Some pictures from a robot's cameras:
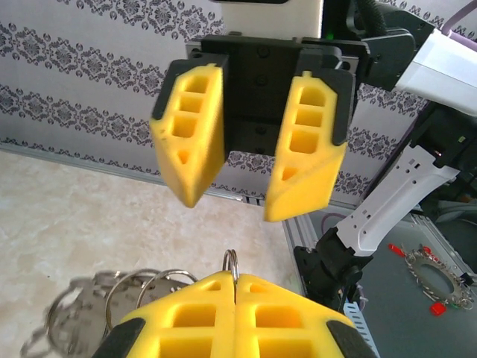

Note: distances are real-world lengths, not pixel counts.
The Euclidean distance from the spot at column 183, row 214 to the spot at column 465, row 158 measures 50.2 cm.
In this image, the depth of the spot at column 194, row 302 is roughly 7.2 cm.
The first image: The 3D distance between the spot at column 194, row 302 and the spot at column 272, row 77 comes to 12.2 cm.
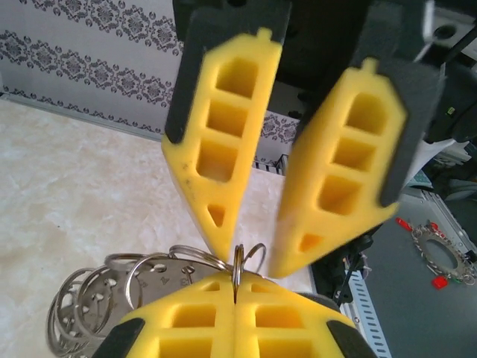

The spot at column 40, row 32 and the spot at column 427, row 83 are 74.7 cm apart.
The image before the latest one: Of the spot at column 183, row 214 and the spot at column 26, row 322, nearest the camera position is the spot at column 26, row 322.
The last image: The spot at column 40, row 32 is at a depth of 60.1 cm.
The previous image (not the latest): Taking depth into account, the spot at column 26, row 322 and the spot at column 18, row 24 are 53.7 cm apart.
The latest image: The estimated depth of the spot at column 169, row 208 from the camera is 55.5 cm.
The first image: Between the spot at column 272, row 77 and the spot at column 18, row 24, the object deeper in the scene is the spot at column 18, row 24.
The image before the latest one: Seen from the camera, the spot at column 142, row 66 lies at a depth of 62.0 cm.
